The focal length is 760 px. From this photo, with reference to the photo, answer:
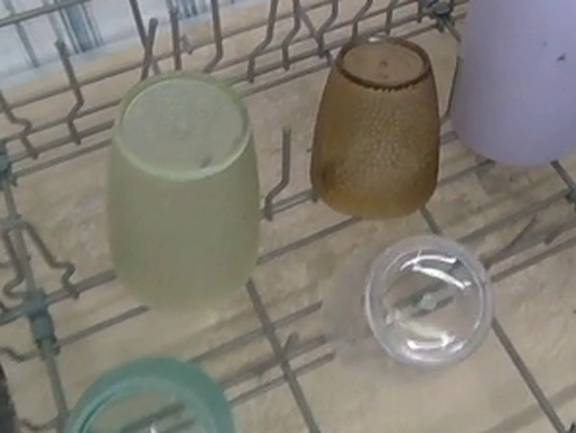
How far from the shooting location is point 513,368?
422 millimetres

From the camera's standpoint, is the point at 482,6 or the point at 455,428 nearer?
the point at 482,6

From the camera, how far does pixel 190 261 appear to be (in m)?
0.374

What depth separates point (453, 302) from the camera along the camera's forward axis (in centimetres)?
32.1

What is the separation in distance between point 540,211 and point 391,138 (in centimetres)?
14.9

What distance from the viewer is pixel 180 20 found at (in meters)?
0.606

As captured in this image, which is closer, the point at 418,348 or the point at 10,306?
the point at 418,348

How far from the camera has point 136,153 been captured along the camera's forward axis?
1.062 feet

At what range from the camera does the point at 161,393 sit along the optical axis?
296 millimetres

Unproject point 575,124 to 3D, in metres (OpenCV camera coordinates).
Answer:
(0.164, -0.052, 0.415)

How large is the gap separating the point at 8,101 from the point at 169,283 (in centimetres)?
24.7

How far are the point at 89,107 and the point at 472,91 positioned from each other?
0.278 m

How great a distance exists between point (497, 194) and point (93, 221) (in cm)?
25.9

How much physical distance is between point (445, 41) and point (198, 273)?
0.282m

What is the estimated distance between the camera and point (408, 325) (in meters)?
0.316

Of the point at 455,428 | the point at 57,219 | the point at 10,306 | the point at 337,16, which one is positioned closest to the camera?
the point at 455,428

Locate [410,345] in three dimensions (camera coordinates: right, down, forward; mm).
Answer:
(51, 52, 313)

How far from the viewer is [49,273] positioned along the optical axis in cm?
47.5

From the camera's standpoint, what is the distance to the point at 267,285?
460 millimetres

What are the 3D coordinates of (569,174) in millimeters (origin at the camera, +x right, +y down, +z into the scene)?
(186, -27, 483)

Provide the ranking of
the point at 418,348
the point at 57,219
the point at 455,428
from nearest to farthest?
the point at 418,348, the point at 455,428, the point at 57,219

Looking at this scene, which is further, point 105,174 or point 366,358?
point 105,174

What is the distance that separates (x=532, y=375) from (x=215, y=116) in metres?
0.232
